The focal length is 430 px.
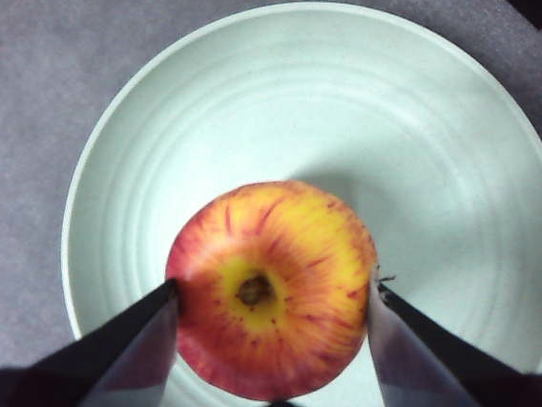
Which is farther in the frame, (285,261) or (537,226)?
(537,226)

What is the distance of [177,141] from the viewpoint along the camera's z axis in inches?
7.49

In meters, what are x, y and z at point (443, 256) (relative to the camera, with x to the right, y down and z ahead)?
(0.071, 0.022, 0.177)

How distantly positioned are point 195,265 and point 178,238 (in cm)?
1.2

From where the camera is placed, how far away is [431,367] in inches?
3.58

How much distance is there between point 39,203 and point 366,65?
0.17 m

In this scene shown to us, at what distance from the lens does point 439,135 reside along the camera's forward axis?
17.0cm

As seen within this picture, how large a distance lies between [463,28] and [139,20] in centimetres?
14.4

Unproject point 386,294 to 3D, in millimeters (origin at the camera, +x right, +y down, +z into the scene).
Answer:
(32, 25, 120)

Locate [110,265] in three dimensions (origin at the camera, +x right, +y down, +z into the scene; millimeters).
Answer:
(-72, 27, 193)

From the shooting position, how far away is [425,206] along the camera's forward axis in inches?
7.02

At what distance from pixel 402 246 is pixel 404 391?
0.277ft

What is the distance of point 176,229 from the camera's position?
0.20 metres

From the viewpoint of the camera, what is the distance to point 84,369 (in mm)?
80

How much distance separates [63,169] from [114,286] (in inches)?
2.55

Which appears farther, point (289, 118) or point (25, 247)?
point (25, 247)

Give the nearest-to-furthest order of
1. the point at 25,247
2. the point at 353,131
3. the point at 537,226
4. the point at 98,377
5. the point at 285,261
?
the point at 98,377, the point at 285,261, the point at 537,226, the point at 353,131, the point at 25,247

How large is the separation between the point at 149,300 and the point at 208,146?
0.10 m

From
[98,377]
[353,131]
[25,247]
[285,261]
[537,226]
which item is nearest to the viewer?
[98,377]

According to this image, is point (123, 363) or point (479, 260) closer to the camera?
point (123, 363)

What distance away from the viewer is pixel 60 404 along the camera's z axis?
0.07 m

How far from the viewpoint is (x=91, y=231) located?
189 millimetres

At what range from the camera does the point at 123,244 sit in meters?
0.19
